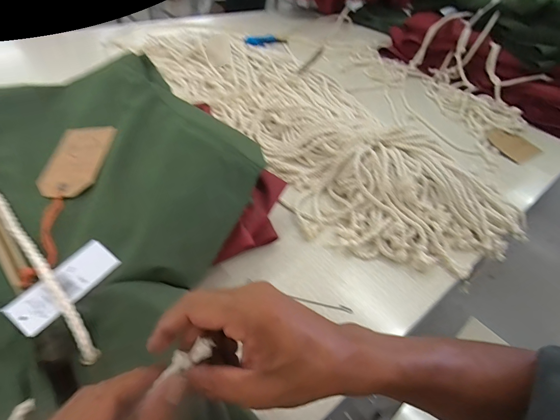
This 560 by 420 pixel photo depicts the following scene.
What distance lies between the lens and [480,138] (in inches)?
28.03

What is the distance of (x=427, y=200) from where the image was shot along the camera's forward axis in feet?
1.571

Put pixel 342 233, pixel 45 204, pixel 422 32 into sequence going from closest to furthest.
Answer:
pixel 45 204
pixel 342 233
pixel 422 32

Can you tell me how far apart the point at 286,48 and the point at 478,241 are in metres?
0.796

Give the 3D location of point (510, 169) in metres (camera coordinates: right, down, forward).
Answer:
(0.473, -0.083, 0.649)

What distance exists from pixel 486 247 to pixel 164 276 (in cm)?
44.2

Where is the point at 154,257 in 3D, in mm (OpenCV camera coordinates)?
(-120, 45, 301)

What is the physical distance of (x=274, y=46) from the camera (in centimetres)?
96.8

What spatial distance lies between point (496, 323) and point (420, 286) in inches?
68.24

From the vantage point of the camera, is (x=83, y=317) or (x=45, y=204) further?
(x=45, y=204)

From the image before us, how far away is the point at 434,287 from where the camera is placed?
41.8 cm

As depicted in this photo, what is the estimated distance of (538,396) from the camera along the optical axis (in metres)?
0.240

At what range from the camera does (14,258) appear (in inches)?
11.07

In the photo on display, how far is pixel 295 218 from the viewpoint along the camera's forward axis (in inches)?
18.64

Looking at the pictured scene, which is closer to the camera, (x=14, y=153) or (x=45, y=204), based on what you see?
(x=45, y=204)

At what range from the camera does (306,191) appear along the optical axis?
523mm

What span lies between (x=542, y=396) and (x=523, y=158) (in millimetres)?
700

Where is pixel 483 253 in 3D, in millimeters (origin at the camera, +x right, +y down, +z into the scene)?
(302, 64, 469)

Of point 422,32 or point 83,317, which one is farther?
point 422,32

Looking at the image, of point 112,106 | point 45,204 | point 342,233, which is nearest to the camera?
point 45,204

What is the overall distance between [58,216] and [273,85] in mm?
558

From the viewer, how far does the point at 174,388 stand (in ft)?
0.639

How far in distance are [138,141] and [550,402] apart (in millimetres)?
430
